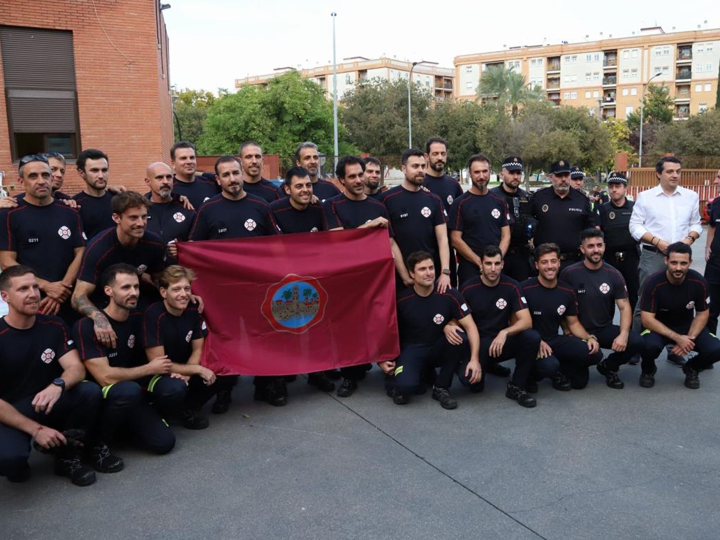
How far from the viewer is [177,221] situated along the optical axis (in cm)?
602

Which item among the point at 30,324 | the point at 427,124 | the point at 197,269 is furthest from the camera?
the point at 427,124

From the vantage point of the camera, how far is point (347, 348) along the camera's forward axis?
604 cm

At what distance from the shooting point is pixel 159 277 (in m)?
5.23

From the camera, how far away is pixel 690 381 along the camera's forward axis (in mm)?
6075

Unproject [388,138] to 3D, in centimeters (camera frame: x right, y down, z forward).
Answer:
(213, -976, 4963)

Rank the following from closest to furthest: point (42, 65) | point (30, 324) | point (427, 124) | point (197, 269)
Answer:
point (30, 324)
point (197, 269)
point (42, 65)
point (427, 124)

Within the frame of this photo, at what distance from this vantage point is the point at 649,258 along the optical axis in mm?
7329

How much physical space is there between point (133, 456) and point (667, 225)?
5645mm

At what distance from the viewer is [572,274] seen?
6460mm

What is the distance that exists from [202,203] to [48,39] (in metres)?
10.6

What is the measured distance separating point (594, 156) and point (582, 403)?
42593 millimetres

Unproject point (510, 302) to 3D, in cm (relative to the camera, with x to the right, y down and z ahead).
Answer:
(137, 29, 607)

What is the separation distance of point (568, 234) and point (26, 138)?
1237 centimetres

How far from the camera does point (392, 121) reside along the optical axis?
49.5 meters

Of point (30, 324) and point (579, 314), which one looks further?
point (579, 314)

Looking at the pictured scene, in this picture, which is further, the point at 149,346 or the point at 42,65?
the point at 42,65

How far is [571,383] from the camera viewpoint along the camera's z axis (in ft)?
20.1

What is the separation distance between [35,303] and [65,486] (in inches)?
47.4

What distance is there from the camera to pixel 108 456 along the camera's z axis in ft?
15.0

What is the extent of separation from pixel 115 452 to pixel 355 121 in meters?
47.8

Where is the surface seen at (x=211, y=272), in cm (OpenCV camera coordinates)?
(-128, 2, 575)

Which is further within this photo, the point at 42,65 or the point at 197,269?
the point at 42,65
